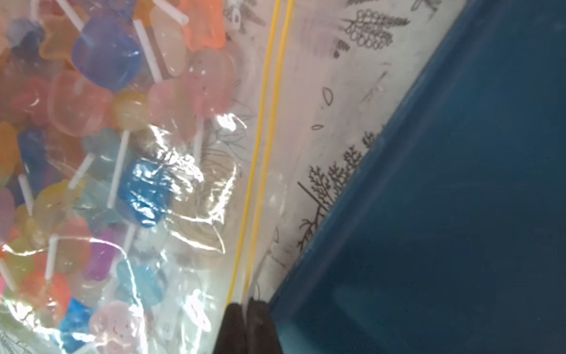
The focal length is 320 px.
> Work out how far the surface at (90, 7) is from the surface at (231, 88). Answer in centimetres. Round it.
About 6 centimetres.
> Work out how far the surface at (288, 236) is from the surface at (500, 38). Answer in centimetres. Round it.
About 8 centimetres.
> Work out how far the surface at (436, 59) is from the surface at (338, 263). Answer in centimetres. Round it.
About 6 centimetres.
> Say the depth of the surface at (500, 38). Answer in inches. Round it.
Its depth is about 3 inches.
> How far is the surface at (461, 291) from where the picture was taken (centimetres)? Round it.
It's 10 centimetres away.
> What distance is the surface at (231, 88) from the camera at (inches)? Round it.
Roughly 4 inches from the viewpoint.
